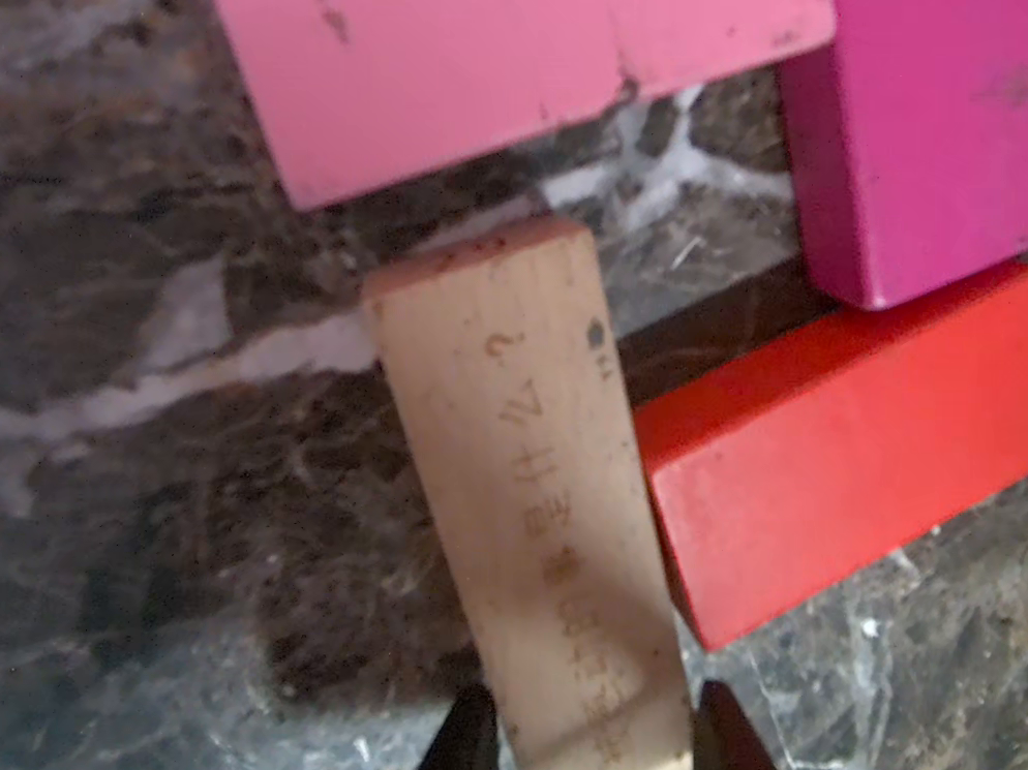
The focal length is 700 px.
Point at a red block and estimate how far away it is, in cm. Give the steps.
Location: (847, 455)
Edge pixels: (803, 328), (909, 540)
Span in the image = sqrt((909 - 803)**2 + (540 - 328)**2) = 237 px
Real span ~ 3.2 cm
Distance from the camera = focal length * real span / span in the image = 700 * 3.2 / 237 = 9.5 cm
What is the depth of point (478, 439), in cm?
7.7
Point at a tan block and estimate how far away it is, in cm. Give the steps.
Location: (525, 498)
Edge pixels: (448, 563), (647, 497)
Span in the image = sqrt((647 - 448)**2 + (563 - 497)**2) = 210 px
Real span ~ 2.5 cm
Distance from the camera = focal length * real span / span in the image = 700 * 2.5 / 210 = 8.3 cm
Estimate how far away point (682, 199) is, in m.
0.093
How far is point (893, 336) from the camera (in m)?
0.092
